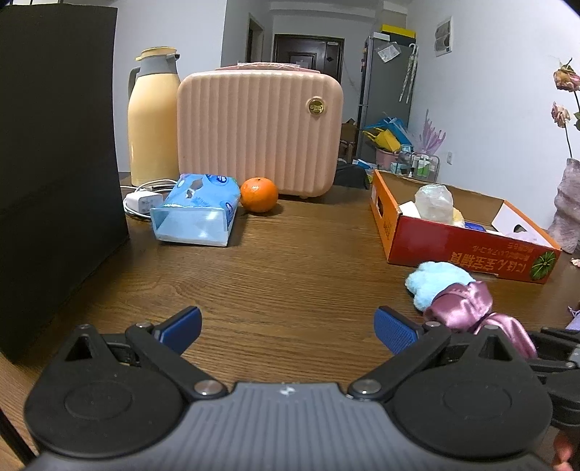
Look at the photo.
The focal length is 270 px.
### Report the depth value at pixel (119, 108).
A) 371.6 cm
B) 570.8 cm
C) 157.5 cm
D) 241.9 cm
D)

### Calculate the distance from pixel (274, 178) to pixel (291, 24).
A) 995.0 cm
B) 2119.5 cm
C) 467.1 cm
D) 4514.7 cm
C)

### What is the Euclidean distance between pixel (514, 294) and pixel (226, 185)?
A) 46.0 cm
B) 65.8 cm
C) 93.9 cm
A)

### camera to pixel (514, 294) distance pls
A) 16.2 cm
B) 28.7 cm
B)

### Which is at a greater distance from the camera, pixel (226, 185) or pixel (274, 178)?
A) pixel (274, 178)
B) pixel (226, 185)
A)

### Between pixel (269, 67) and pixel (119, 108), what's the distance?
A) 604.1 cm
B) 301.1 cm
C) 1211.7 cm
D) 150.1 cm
B)

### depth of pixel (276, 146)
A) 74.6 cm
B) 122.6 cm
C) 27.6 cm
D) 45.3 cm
D)

